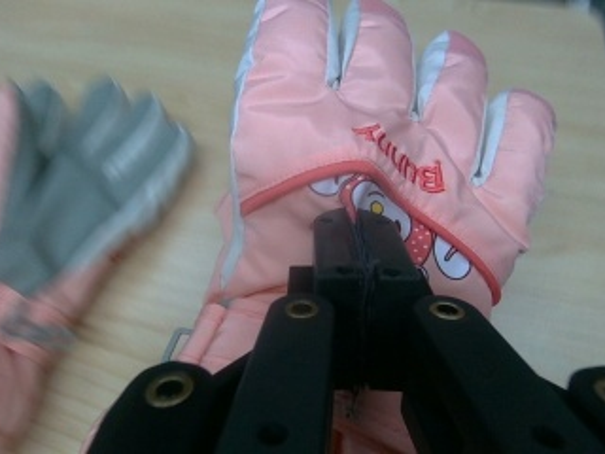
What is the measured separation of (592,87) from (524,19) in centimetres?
9.1

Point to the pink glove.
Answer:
[363, 122]

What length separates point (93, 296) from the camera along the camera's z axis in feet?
0.70

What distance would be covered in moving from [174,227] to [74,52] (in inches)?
8.21

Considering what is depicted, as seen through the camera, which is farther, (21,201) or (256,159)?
(21,201)

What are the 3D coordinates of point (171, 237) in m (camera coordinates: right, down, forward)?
(-0.074, 0.006, 0.233)

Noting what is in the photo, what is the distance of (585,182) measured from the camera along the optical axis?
24.1 cm

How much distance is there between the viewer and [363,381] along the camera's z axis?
82mm

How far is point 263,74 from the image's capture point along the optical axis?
13.4 cm

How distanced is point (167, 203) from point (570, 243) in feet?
0.74

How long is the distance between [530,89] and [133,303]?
29.5cm

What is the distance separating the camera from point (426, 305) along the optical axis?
7.3 centimetres

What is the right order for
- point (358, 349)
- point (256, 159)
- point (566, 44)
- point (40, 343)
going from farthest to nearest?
point (566, 44)
point (40, 343)
point (256, 159)
point (358, 349)

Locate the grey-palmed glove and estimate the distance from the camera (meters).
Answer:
(33, 284), 0.182 meters

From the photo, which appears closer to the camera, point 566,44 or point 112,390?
point 112,390

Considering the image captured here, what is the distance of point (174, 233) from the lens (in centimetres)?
23.4

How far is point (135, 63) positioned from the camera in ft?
1.06

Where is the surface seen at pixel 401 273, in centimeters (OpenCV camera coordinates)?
(1.9, 0.9, 7.8)

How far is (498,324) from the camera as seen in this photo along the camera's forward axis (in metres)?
0.20
